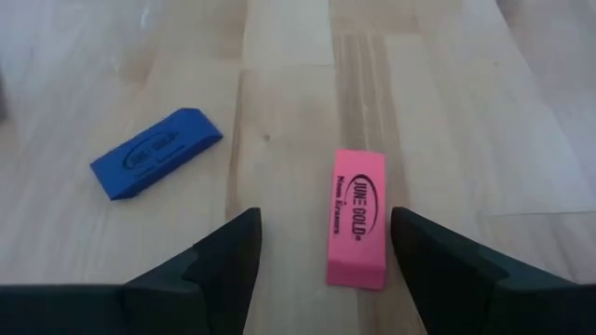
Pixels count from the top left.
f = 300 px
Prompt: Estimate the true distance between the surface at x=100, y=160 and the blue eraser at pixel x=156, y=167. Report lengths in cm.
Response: approximately 2.4 cm

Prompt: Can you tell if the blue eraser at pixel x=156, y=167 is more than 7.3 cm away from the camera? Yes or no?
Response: yes

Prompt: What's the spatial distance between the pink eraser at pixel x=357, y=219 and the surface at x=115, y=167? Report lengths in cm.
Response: approximately 9.5 cm

